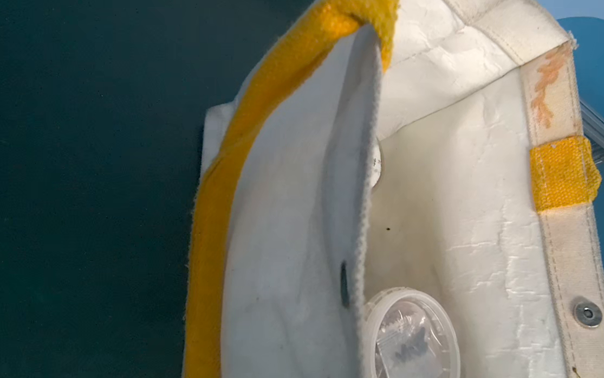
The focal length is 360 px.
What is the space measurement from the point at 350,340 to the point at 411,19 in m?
0.154

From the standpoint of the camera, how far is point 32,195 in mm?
265

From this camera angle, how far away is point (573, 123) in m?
0.183

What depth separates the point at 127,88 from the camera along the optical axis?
30.7cm

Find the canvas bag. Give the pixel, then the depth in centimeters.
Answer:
[472, 190], 22.5 centimeters

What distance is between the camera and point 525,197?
202 mm

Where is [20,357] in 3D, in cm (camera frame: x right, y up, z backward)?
(-15.7, -9.0, -24.1)

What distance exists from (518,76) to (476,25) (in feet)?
0.156

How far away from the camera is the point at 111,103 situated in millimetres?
299

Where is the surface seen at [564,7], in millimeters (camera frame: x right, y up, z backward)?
(411, 266, -504)

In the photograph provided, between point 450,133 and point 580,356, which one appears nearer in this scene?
point 580,356

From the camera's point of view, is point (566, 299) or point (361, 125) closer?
point (361, 125)

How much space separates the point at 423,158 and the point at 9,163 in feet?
0.878

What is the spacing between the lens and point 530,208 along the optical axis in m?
0.199

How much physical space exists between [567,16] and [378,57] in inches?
24.66

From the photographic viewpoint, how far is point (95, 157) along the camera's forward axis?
0.936ft

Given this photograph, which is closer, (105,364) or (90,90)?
(105,364)

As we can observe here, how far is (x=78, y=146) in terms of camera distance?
283 millimetres
